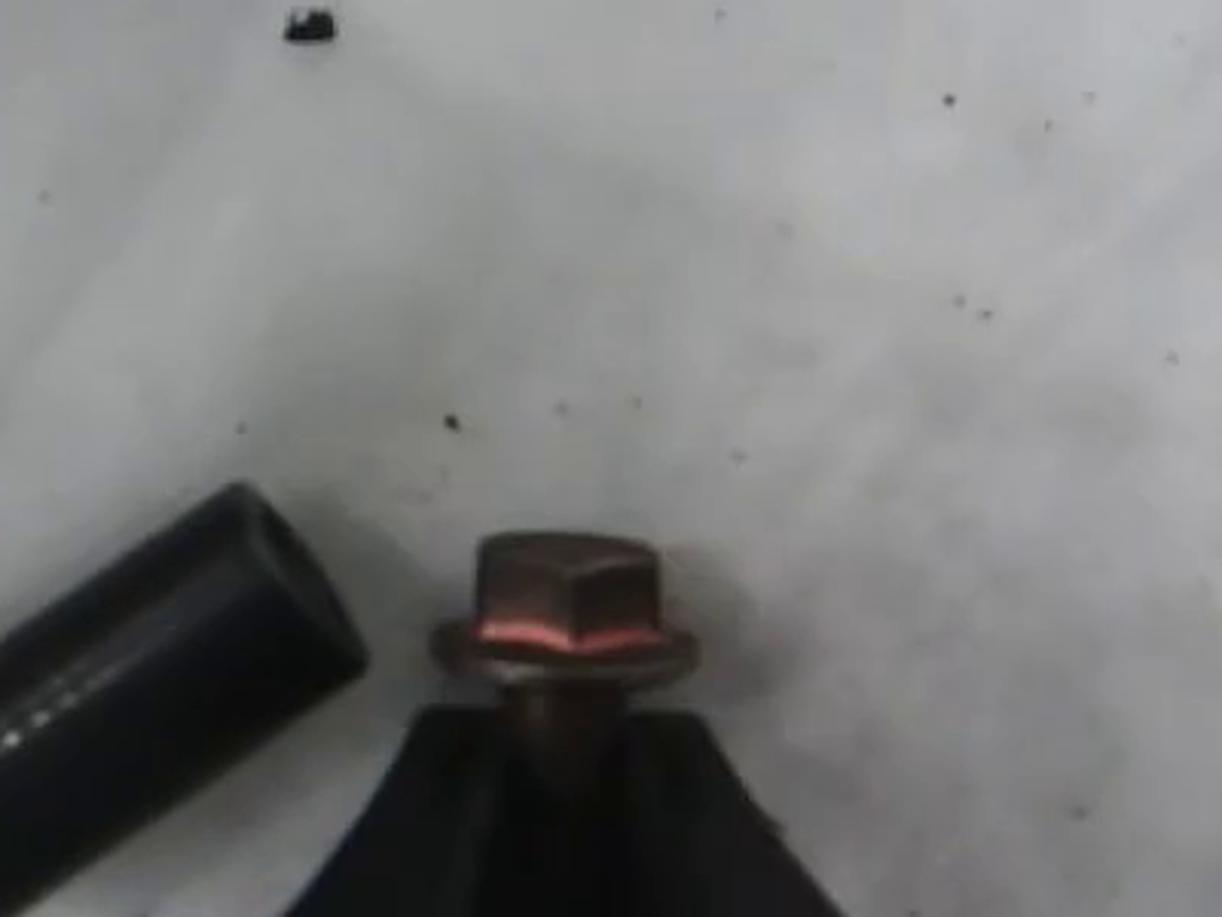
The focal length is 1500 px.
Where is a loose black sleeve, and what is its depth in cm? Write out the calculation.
Location: (99, 701)
Opposite edges: (34, 618), (163, 807)
Size in the image = sqrt((163 - 34)**2 + (807 - 618)**2) = 229 px
Actual size ~ 1.6 cm
Depth = focal length * actual size / size in the image = 1500 * 1.6 / 229 = 10.5 cm
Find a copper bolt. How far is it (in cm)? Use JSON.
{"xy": [569, 615], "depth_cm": 10.7}
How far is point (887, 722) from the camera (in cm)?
12.4
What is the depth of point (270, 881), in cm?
12.1
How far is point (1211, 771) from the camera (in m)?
0.126
